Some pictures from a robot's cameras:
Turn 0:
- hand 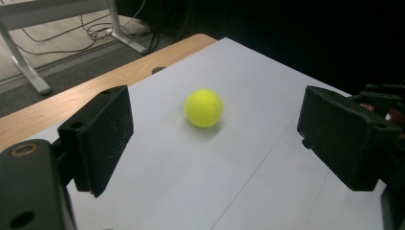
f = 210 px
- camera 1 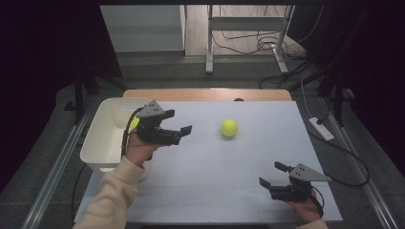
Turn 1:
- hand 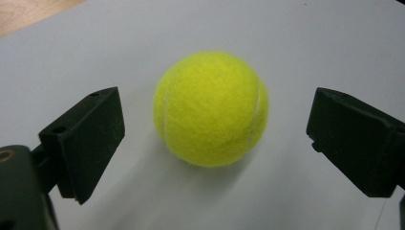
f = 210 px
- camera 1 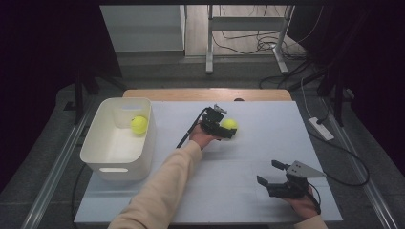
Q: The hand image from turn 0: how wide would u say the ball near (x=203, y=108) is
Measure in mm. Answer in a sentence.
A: A grasp on the ball near (x=203, y=108) requires a jaw opening of about 65 millimeters.
